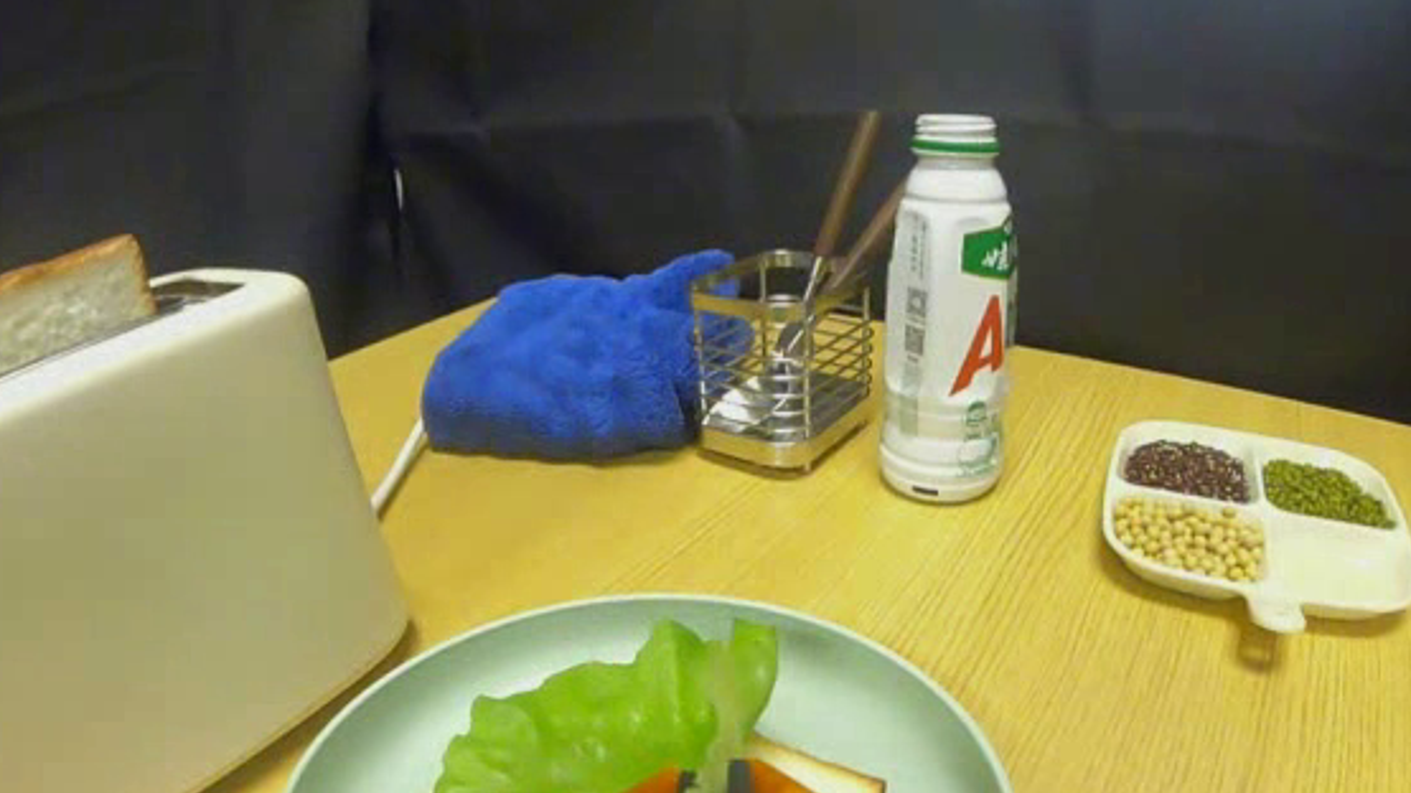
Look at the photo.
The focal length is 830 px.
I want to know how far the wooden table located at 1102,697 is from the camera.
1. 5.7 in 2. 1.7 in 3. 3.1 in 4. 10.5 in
4.
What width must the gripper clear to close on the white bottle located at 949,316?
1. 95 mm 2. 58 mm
2.
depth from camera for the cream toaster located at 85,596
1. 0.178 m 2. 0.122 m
1.
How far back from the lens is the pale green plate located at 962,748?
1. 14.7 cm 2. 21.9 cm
2.
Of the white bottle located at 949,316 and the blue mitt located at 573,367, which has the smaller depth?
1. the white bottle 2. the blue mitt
1.
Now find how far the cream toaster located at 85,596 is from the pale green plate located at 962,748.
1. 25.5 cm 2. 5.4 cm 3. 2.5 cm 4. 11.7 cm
1.
